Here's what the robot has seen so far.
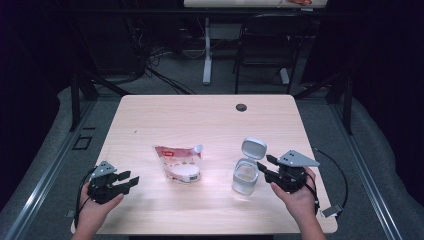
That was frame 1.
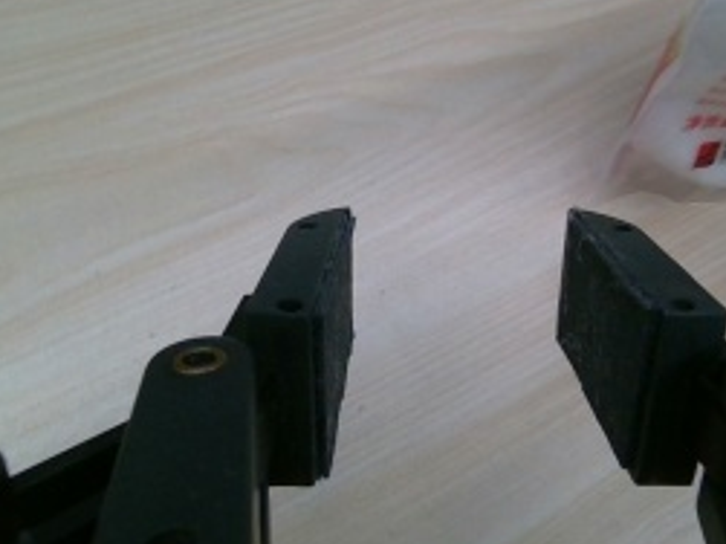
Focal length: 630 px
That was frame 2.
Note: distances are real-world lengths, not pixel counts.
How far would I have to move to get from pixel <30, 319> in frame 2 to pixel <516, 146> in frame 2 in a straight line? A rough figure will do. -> 16 centimetres
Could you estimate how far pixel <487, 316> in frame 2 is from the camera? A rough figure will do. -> 18 centimetres
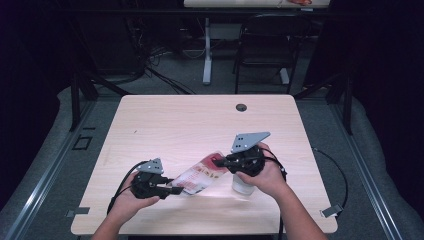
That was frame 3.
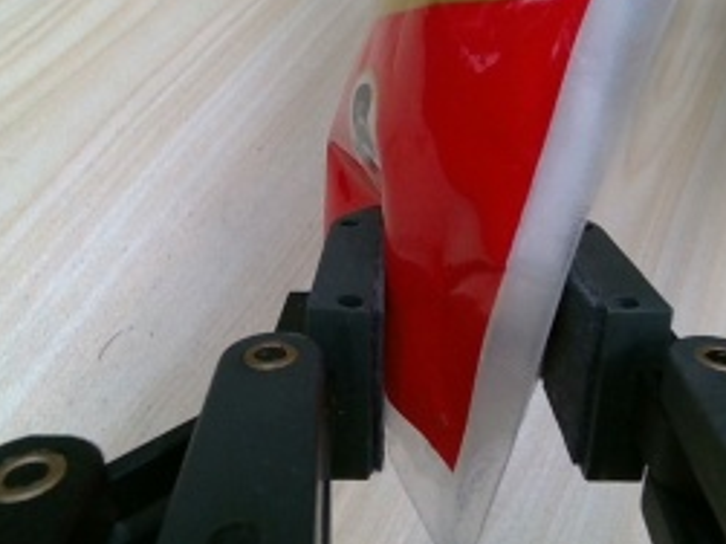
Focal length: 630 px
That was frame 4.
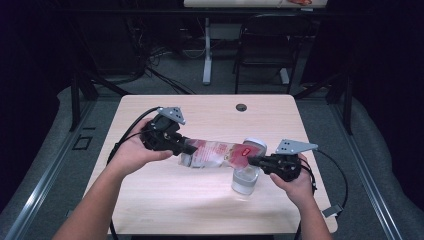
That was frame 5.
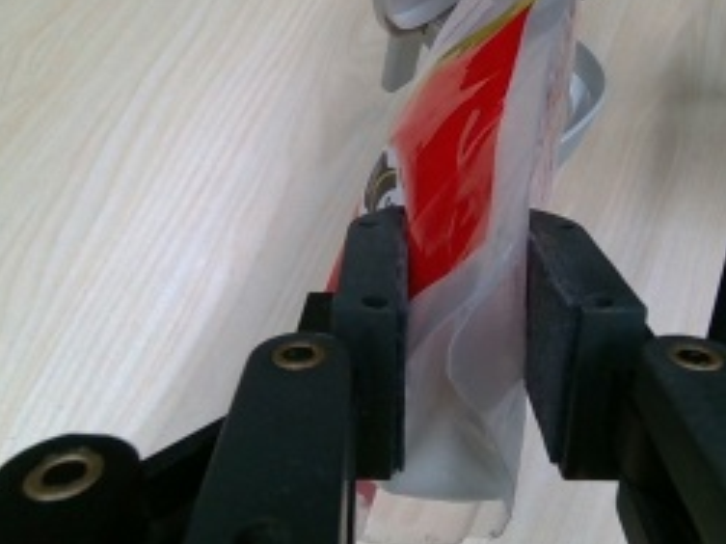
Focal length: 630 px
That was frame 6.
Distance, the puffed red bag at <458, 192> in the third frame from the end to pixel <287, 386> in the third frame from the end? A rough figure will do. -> 3 centimetres
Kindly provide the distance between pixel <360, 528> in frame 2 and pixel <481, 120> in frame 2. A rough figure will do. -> 14 centimetres
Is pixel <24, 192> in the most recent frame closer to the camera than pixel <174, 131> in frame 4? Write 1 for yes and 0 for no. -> 0
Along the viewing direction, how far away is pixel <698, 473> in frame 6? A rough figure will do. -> 6 centimetres
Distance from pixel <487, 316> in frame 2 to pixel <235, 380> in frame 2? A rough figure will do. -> 12 centimetres
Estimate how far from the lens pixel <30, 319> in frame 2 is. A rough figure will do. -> 18 centimetres
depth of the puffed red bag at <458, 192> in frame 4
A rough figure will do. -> 8 centimetres
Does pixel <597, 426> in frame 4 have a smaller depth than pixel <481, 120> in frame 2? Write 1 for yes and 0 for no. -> 1
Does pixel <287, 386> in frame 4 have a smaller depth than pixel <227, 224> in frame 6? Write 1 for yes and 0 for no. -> 1
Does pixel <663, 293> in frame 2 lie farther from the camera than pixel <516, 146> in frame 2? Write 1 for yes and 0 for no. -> 0
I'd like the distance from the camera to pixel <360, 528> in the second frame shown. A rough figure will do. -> 16 centimetres
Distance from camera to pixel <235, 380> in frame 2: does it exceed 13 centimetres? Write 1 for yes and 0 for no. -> 0
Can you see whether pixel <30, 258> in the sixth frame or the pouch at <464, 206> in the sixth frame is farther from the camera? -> pixel <30, 258> in the sixth frame
